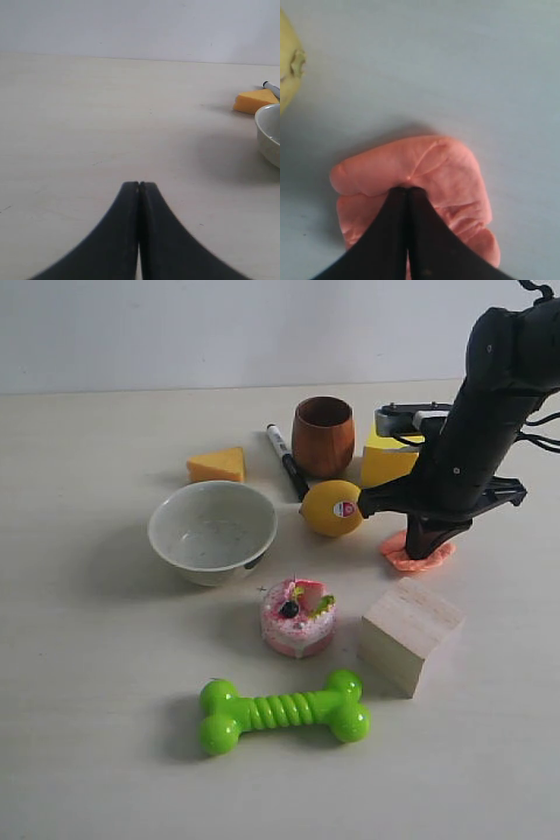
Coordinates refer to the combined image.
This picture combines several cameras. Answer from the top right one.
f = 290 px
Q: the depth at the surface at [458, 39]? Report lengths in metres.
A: Somewhere near 0.108 metres.
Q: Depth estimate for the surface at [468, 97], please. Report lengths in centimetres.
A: That's 11.5 centimetres.
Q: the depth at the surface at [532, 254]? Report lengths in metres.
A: 0.141 metres from the camera.
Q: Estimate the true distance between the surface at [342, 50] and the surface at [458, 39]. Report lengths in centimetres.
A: It's about 4.5 centimetres.
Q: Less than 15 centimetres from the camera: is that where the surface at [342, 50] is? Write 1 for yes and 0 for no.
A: 1
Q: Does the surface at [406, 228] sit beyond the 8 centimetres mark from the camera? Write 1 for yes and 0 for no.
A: 1
